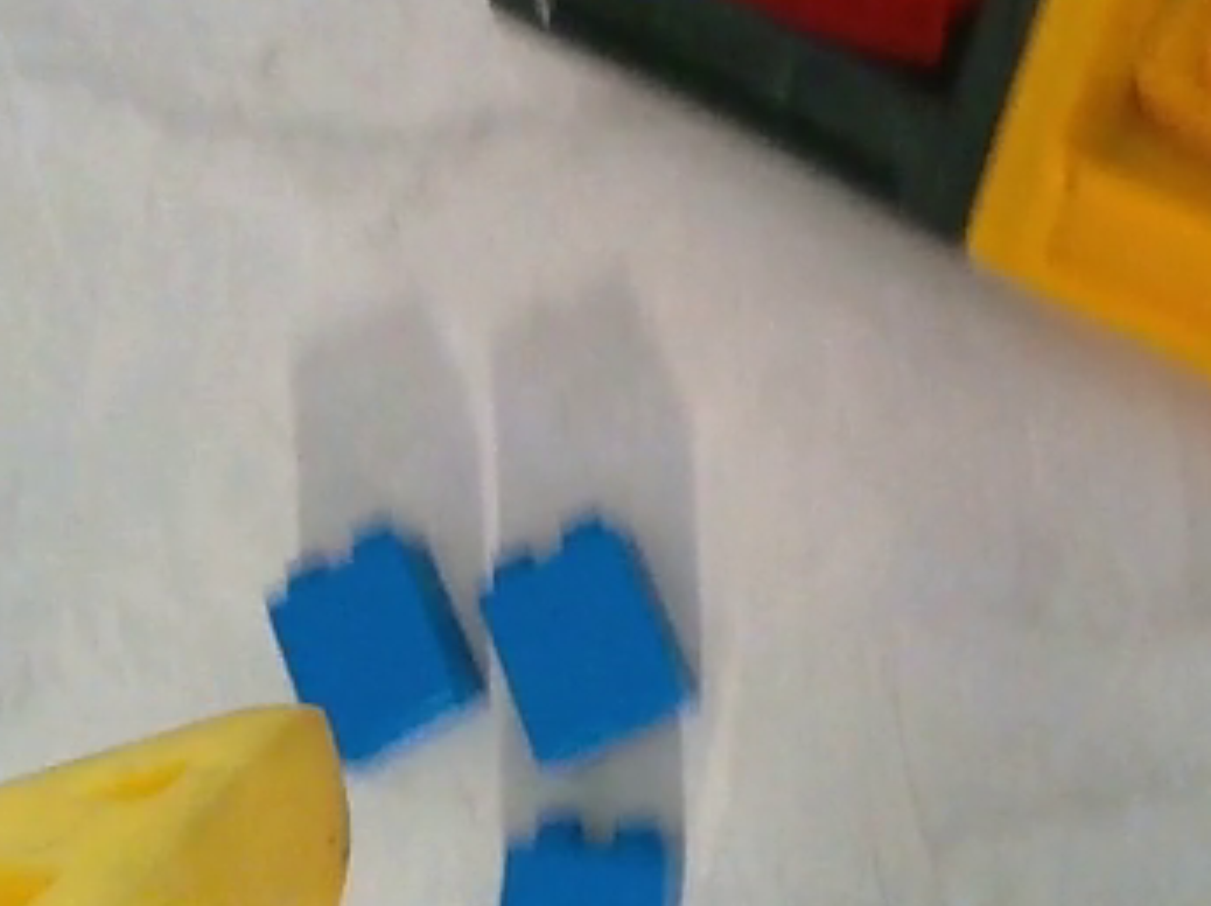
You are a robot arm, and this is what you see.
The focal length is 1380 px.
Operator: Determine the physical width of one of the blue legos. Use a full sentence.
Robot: The real-world width of one of the blue legos is close to 3.3 cm.
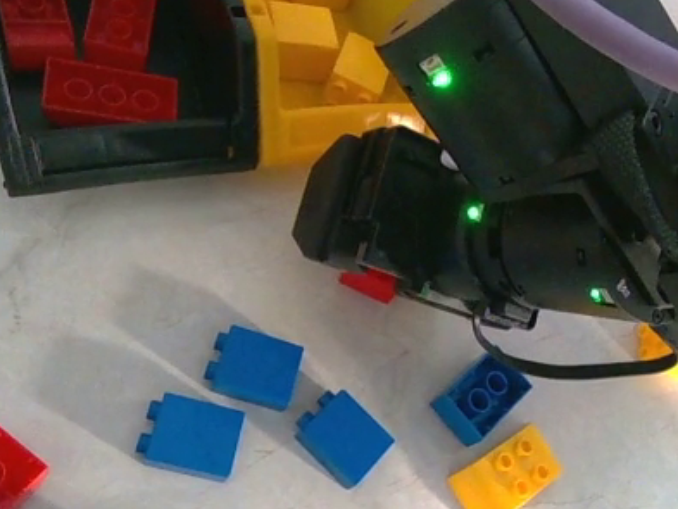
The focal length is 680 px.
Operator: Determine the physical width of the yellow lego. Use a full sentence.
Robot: The real-world width of the yellow lego is close to 3.3 cm.
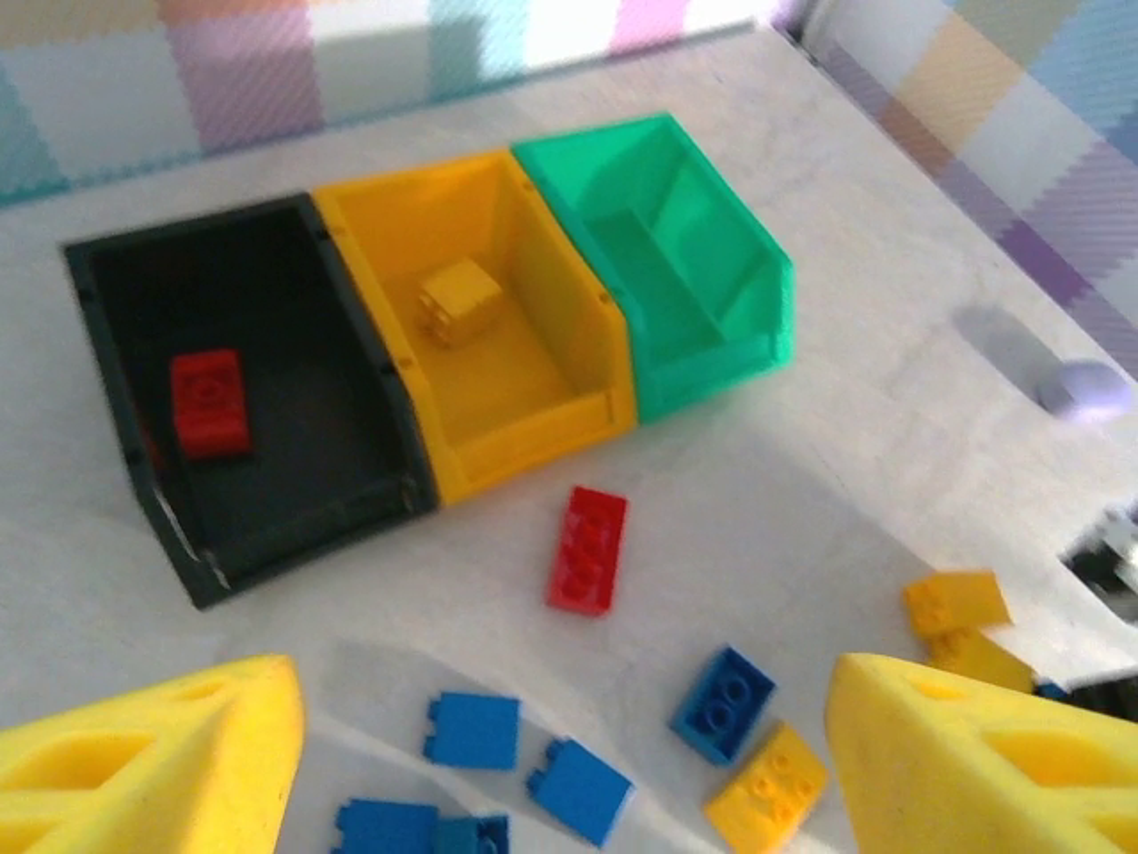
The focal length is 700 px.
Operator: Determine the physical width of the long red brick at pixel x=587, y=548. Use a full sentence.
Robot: The real-world width of the long red brick at pixel x=587, y=548 is close to 3.4 cm.
